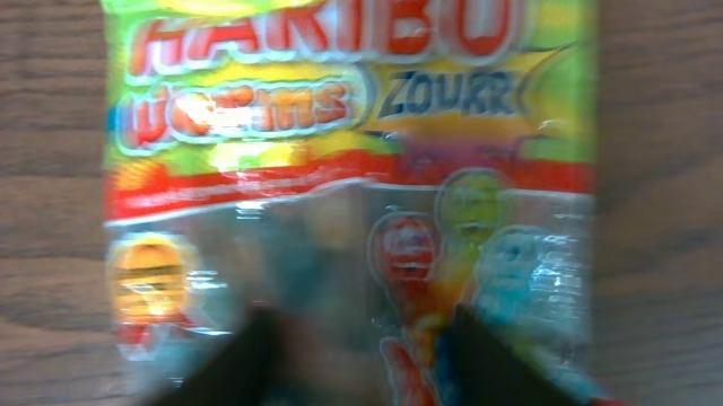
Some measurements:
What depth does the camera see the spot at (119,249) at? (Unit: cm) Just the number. 10.2
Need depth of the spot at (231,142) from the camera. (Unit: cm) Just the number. 10.1
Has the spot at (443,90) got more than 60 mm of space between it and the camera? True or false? True.
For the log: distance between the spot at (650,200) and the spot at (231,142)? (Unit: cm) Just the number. 13.1
